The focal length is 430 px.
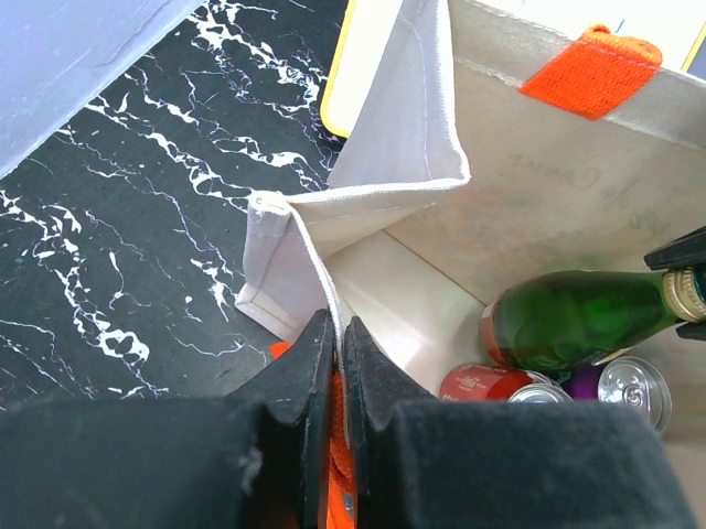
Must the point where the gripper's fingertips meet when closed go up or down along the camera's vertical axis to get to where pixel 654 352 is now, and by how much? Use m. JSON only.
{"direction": "down", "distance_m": 0.040}

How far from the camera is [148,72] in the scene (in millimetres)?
417

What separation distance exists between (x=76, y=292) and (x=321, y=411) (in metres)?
0.358

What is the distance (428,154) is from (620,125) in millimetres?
99

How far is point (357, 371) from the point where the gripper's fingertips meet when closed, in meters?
0.058

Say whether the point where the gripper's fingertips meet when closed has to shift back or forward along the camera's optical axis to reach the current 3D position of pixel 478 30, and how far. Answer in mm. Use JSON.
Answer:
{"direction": "forward", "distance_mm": 21}

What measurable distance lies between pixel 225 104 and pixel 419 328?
28.4 centimetres

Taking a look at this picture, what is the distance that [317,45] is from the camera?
453mm

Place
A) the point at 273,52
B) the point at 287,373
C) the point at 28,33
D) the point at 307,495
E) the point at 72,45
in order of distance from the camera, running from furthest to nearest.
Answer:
the point at 273,52, the point at 72,45, the point at 28,33, the point at 287,373, the point at 307,495

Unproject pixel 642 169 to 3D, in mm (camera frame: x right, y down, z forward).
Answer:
(142, -47, 205)

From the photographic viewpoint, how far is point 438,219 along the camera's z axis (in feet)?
1.071

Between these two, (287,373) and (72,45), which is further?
(72,45)

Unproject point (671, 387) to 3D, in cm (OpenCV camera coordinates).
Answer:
(22.0, 8.1, 28.8)

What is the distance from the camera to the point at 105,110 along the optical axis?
402 millimetres

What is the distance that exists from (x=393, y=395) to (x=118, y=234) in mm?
366

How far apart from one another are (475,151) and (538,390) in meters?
0.154

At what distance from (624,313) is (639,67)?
0.121 meters

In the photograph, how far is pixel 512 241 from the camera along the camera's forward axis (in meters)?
0.305

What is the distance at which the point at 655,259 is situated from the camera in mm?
198

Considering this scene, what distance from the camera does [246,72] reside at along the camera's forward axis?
43.3 cm

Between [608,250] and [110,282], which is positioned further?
[110,282]

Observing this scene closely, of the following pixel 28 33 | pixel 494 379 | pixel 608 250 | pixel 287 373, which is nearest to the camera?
pixel 287 373

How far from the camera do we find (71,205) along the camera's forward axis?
0.376m

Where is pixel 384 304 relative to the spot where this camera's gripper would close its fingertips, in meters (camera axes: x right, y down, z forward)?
(0.037, 0.014, 0.237)

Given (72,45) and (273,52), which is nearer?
(72,45)

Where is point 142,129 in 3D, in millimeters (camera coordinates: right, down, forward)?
(-189, -129, 402)

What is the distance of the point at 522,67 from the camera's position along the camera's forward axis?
0.180 metres
